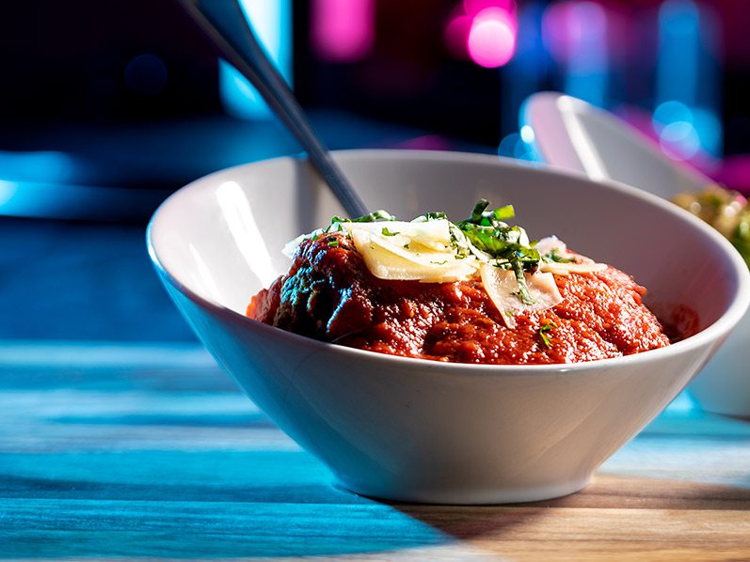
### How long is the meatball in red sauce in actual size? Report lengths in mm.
99 mm

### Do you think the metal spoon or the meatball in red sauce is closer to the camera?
the meatball in red sauce

